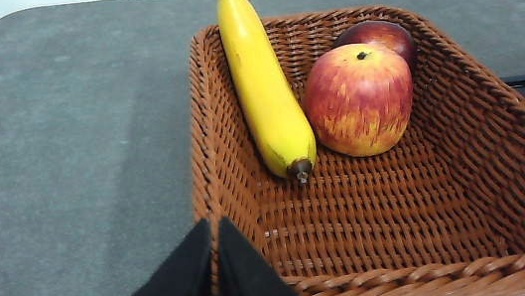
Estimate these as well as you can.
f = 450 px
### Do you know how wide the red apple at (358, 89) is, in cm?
6.7 cm

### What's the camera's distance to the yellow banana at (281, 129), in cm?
28.0 cm

